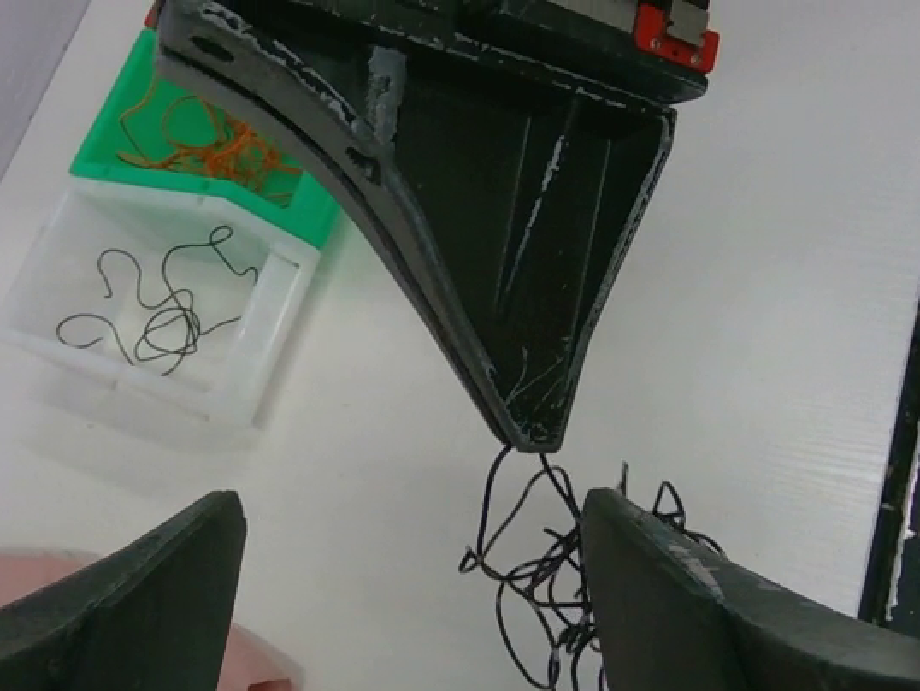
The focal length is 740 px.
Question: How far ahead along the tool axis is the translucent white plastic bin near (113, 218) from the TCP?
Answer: Roughly 34.1 cm ahead of the tips.

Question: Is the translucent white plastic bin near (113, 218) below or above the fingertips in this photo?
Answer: The translucent white plastic bin near (113, 218) appears above the fingertips in the photo.

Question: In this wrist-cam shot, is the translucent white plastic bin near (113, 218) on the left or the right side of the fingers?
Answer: Left, as far as I can tell.

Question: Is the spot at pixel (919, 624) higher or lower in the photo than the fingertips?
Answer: In the photo, the spot at pixel (919, 624) appears lower than the fingertips.

